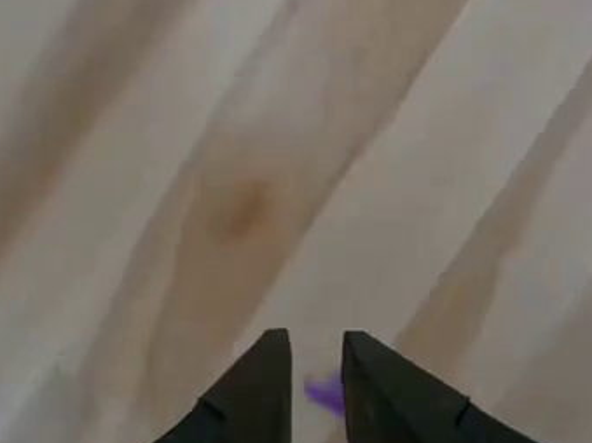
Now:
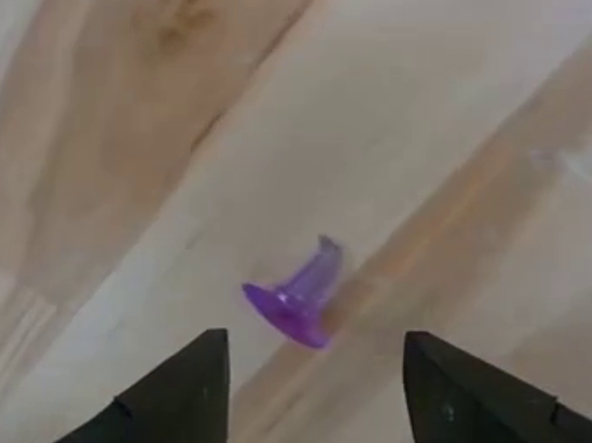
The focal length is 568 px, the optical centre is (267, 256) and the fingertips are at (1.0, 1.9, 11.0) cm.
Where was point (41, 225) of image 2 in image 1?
[151, 366]
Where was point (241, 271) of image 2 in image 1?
[302, 373]
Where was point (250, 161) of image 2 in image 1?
[299, 297]
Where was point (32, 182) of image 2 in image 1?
[145, 335]
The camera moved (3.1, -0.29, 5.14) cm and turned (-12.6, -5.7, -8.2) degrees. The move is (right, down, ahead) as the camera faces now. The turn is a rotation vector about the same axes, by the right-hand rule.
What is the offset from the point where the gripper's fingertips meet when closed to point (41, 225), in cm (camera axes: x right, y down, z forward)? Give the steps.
In image 1: (151, 366)
Lens distortion: small
With the camera's turn undone = (151, 366) rotated by (12.6, 5.7, 8.2) degrees = (205, 226)
Disparity in x = 205 - 41 = 164 px
Pixels from centre = 205 - 267 = -62 px
Depth = (focal length * move right - pixels from centre * move ahead) / disparity = (568 * 3.1 - (-62) * 5.14) / 164 = (1760.8 - (-318.68)) / 164 = 2079.48 / 164 = 12.7 cm
Right of the camera = (x - centre x) * depth / focal length = (41 - 267) * 12.7 / 568 = -5.1 cm
Down from the camera = (y - centre y) * depth / focal length = (225 - 256) * 12.7 / 568 = -0.7 cm
Offset = (right, down, depth) - fingertips = (-5.1, -0.7, 12.7) - (1.0, 1.9, 11.0) = (-6.1, -2.6, 1.7) cm
Between the fingers? no
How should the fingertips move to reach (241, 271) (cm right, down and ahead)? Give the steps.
In image 1: (302, 373)
Lens distortion: small
With the camera's turn undone = (302, 373) rotated by (12.6, 5.7, 8.2) degrees = (350, 255)
Disparity in x = 350 - 241 = 109 px
Pixels from centre = 350 - 267 = 83 px
Depth = (focal length * move right - pixels from centre * move ahead) / disparity = (568 * 3.1 - 83 * 5.14) / 109 = (1760.8 - 426.62) / 109 = 1334.18 / 109 = 12.2 cm
Right of the camera = (x - centre x) * depth / focal length = (241 - 267) * 12.2 / 568 = -0.6 cm
Down from the camera = (y - centre y) * depth / focal length = (271 - 256) * 12.2 / 568 = 0.3 cm
Offset = (right, down, depth) - fingertips = (-0.6, 0.3, 12.2) - (1.0, 1.9, 11.0) = (-1.6, -1.6, 1.2) cm
Between the fingers? no
